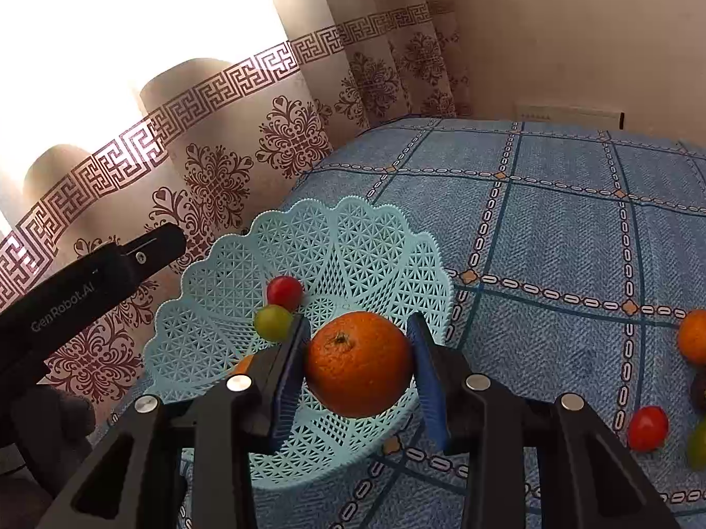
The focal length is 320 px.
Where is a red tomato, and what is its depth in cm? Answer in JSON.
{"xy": [283, 290], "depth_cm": 24.5}
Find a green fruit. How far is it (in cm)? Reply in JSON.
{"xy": [272, 320], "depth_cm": 22.1}
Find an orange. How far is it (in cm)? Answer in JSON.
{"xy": [359, 360], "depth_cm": 9.2}
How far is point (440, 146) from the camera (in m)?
0.386
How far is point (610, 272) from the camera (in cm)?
18.7
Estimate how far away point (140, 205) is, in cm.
27.7
